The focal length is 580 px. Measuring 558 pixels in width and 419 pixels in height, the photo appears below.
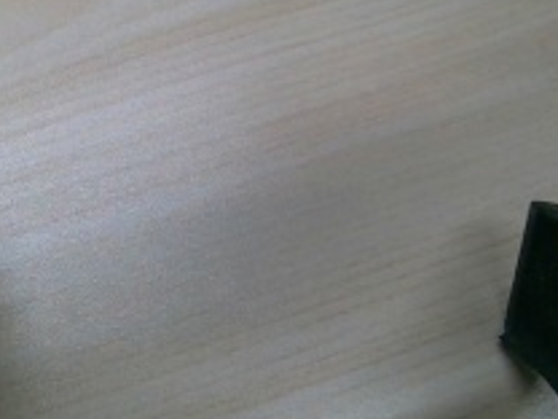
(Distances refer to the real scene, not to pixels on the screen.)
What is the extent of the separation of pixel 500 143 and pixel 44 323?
10.4cm

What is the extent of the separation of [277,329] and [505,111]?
7.4 cm

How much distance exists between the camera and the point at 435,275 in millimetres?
124

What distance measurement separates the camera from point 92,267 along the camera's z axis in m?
0.11

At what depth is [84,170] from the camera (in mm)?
116

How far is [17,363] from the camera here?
0.10 m

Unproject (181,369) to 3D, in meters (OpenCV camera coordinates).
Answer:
(-0.018, 0.029, 0.106)

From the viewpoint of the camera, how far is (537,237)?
0.10m

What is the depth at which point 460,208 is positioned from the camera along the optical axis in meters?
0.13

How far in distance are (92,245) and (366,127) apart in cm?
6.5

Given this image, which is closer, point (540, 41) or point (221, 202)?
point (221, 202)

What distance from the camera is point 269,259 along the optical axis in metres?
0.12

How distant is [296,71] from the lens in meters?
0.14

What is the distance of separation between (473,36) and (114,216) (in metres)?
0.10

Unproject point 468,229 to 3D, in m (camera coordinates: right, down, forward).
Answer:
(0.038, 0.004, 0.129)

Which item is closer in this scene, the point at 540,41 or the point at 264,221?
the point at 264,221

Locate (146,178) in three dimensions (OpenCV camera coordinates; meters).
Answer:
(-0.028, -0.006, 0.119)

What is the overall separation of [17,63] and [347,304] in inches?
3.49

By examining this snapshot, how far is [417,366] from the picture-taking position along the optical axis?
0.12 m

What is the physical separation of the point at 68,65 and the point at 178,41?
0.086 feet
